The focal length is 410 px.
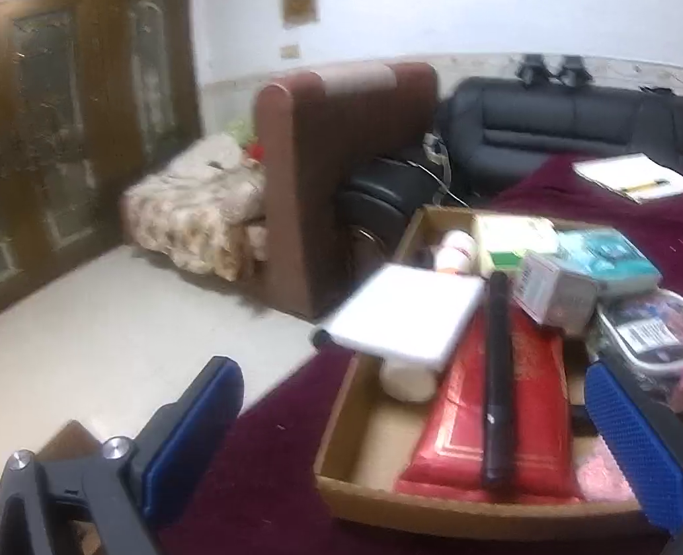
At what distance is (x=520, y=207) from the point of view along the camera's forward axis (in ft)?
1.584

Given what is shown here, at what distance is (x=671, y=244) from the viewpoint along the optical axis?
1.178 feet

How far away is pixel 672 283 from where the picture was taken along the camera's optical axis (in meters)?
0.300

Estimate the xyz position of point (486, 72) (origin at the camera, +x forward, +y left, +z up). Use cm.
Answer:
(165.7, -65.8, 96.9)

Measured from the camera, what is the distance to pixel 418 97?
1662mm

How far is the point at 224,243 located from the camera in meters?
1.673

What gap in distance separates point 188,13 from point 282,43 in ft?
3.625

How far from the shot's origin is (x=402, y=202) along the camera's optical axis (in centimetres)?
134.3

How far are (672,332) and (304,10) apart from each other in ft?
8.511

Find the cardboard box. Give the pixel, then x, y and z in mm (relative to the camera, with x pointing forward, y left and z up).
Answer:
(482,511), at (134, -50, -94)

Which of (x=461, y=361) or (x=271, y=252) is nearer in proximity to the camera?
(x=461, y=361)

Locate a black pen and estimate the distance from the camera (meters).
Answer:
(496,377), 0.183 meters

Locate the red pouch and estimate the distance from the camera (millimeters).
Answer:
[543, 412], 173 millimeters

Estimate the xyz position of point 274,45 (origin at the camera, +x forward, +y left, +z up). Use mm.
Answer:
(2381, 505, 1517)

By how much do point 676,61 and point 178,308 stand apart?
8.381ft

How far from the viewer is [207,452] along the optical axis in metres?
0.088

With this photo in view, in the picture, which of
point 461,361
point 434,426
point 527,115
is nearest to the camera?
point 434,426

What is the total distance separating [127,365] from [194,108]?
227.3cm

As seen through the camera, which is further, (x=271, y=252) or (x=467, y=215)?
(x=271, y=252)

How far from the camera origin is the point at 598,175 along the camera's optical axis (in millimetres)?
568
